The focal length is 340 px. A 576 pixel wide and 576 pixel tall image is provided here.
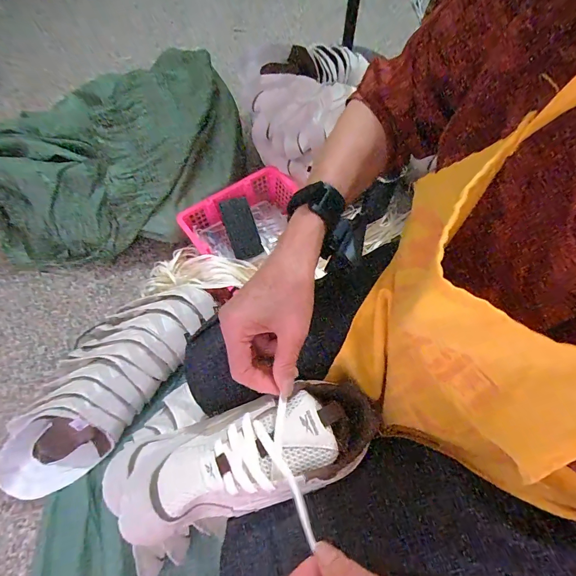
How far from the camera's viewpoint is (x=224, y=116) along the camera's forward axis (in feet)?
2.709

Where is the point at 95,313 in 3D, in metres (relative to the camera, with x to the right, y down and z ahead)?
(-0.487, 0.065, 0.855)

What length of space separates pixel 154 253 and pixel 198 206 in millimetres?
203

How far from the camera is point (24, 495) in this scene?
642mm

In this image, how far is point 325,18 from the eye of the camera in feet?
4.483

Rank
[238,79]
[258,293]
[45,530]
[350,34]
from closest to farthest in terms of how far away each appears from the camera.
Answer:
[258,293], [45,530], [350,34], [238,79]

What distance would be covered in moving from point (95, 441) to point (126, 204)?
1.738 ft

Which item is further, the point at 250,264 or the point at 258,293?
the point at 250,264

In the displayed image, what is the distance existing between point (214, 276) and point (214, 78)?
0.454 m

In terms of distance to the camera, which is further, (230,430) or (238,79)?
(238,79)

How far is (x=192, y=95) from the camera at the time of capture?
82.6cm

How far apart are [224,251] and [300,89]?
44.1cm

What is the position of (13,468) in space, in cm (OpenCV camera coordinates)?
(-51.7, 34.0, 63.7)

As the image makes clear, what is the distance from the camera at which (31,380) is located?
0.777 m

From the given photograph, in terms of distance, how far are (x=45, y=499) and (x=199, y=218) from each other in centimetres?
66.8

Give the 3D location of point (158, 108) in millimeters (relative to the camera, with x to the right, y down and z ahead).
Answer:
(-318, -440, 833)

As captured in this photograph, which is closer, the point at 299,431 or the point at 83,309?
the point at 299,431

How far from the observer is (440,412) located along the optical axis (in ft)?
0.948

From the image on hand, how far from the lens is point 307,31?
52.17 inches

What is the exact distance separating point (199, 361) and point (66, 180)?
27.31 inches

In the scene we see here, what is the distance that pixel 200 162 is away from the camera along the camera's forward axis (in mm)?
869

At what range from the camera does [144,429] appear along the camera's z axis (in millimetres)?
621

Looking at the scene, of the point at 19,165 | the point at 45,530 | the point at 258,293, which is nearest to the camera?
the point at 258,293
